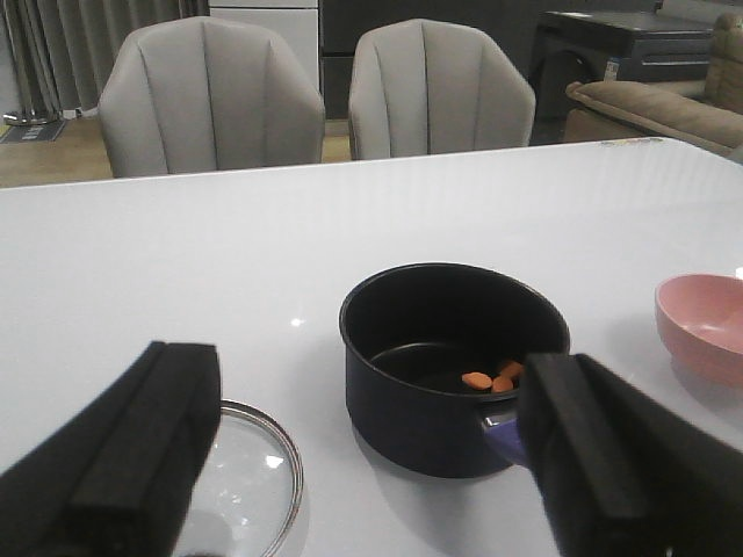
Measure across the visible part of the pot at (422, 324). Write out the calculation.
Real size ≈ 17.0 cm
Edge pixels: (399, 464), (479, 268)
Size in the image = √((479 - 399)² + (464 - 268)²) = 212 px
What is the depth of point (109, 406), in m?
0.087
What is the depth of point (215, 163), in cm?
135.9
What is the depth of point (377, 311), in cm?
49.4
